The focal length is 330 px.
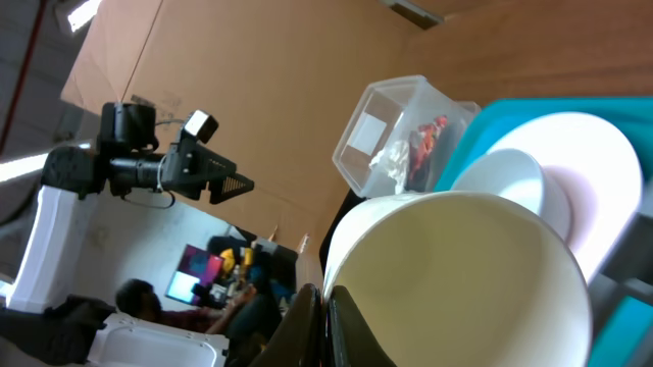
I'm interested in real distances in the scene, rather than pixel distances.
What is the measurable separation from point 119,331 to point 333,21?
37.15 inches

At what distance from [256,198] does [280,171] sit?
0.116 meters

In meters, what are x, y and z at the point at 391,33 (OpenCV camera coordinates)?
(0.213, -0.468, 1.034)

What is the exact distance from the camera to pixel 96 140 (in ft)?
1.605

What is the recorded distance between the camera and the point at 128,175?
1.592 feet

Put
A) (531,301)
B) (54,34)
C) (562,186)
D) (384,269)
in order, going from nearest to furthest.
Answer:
(531,301)
(384,269)
(562,186)
(54,34)

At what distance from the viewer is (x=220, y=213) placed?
42.41 inches

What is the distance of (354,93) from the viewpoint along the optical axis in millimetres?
1062

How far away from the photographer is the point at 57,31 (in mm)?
2705

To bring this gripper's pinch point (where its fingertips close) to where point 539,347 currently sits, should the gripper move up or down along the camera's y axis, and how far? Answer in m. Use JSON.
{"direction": "down", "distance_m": 0.019}

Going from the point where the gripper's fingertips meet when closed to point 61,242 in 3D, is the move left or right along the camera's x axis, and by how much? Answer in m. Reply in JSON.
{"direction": "left", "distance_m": 0.378}

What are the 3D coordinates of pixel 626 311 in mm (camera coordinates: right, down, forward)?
(192, 82, 208)

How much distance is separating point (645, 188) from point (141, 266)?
3779 millimetres

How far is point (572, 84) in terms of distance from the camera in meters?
0.337

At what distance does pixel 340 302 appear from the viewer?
8.0 centimetres

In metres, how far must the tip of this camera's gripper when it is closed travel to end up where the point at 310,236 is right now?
0.995

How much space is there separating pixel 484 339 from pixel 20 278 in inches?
23.85

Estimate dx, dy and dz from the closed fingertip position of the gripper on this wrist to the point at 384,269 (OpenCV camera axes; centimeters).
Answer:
(2.7, 0.4, 5.3)

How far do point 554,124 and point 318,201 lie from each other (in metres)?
0.849

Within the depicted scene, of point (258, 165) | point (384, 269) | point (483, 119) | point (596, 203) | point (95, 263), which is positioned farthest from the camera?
point (95, 263)

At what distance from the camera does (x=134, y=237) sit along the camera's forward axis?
325.0cm

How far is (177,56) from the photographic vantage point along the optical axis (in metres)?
0.968

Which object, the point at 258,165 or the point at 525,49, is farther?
the point at 258,165

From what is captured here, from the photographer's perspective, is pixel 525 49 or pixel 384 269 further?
pixel 525 49

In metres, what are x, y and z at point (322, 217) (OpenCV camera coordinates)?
(-0.002, 0.112, 1.046)

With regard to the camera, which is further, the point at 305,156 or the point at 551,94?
the point at 305,156

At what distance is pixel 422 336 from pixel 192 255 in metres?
3.102
